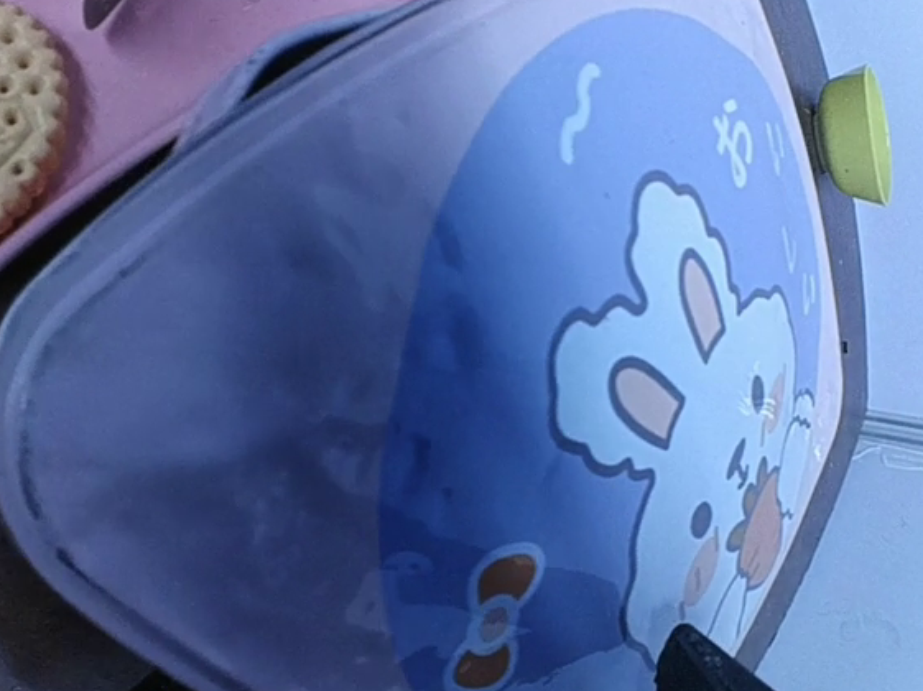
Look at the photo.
If a tag for the gripper must sit beside it facing away from the round tan cookie, should it go on the gripper's right or left side?
Right.

If the gripper slid straight sideways into the round tan cookie, which side of the round tan cookie, as the camera sees it, would not take the hit, left or right?
Left.

To centre the small green bowl located at [853, 119], which direction would be counterproductive to pan, left or right?
Left.

